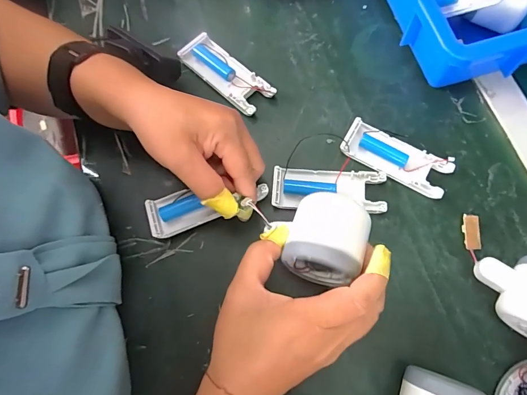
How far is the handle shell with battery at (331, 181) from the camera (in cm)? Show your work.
Endpoints: (271, 196), (387, 203)
Actual size: about 11.0 cm
Size in the image = sqrt((387 - 271)^2 + (203 - 196)^2) = 116 px
Focal length: about 350 px
Depth = focal length * actual size / size in the image = 350 * 11.0 / 116 = 33.2 cm
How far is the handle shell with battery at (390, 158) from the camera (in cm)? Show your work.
Endpoints: (340, 145), (444, 191)
Actual size: about 11.1 cm
Size in the image = sqrt((444 - 340)^2 + (191 - 145)^2) = 114 px
Depth = focal length * actual size / size in the image = 350 * 11.1 / 114 = 34.1 cm
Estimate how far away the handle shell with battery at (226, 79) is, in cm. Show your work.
Endpoints: (181, 48), (256, 111)
Actual size: about 10.2 cm
Size in the image = sqrt((256 - 181)^2 + (111 - 48)^2) = 98 px
Depth = focal length * actual size / size in the image = 350 * 10.2 / 98 = 36.4 cm
